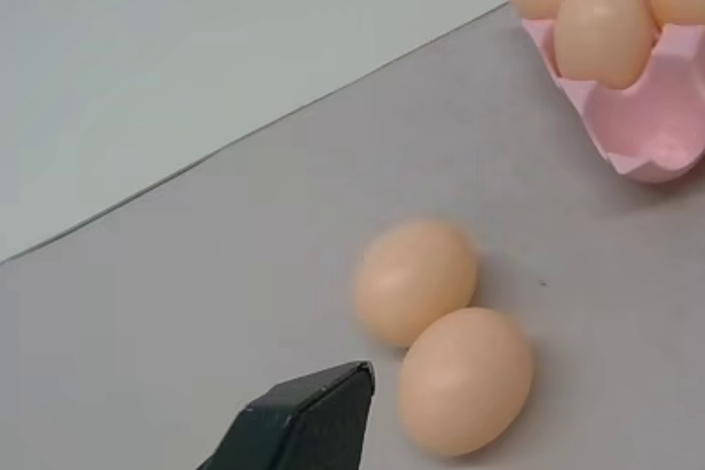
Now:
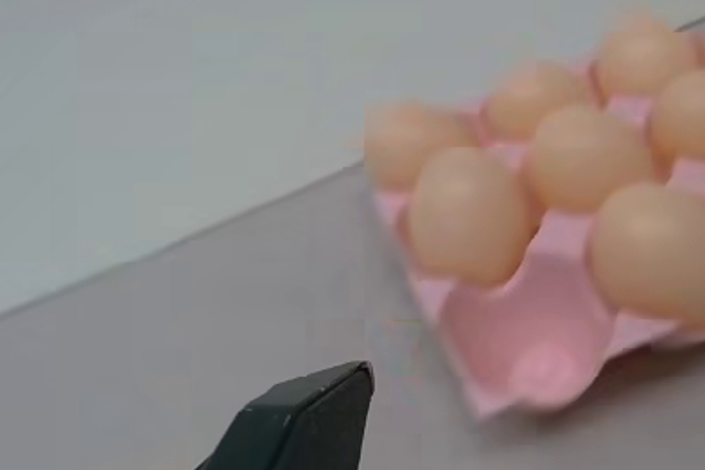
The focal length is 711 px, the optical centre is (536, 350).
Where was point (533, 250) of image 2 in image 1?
[655, 55]
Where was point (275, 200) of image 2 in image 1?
[434, 38]
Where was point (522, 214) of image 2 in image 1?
[647, 27]
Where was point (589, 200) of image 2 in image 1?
[700, 12]
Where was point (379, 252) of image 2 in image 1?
[524, 74]
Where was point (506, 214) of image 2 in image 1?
[633, 27]
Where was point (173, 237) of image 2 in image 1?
[356, 72]
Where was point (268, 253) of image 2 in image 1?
[434, 80]
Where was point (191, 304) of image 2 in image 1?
[380, 121]
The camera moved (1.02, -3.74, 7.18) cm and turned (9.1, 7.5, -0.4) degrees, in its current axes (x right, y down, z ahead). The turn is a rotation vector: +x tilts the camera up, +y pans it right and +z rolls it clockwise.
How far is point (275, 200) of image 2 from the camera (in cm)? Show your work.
Match in image 1: (434, 38)
Lens distortion: small
With the camera's turn undone = (434, 38) rotated by (-9.1, -7.5, 0.4) degrees = (347, 158)
Parallax in x = 347 − 275 = 72 px
Pixels from centre = 347 − 536 = -189 px
Depth = (focal length × move right − pixels from centre × move ahead) ÷ parallax = (711 × 1.02 − (-189) × 7.18) ÷ 72 = (725.22 − (-1357.02)) ÷ 72 = 2082.24 ÷ 72 = 28.9 cm
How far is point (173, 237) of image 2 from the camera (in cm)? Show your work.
Match in image 1: (356, 72)
Lens distortion: small
With the camera's turn undone = (356, 72) rotated by (-9.1, -7.5, 0.4) degrees = (266, 186)
Parallax in x = 266 − 173 = 93 px
Pixels from centre = 266 − 536 = -270 px
Depth = (focal length × move right − pixels from centre × move ahead) ÷ parallax = (711 × 1.02 − (-270) × 7.18) ÷ 93 = (725.22 − (-1938.6)) ÷ 93 = 2663.82 ÷ 93 = 28.6 cm
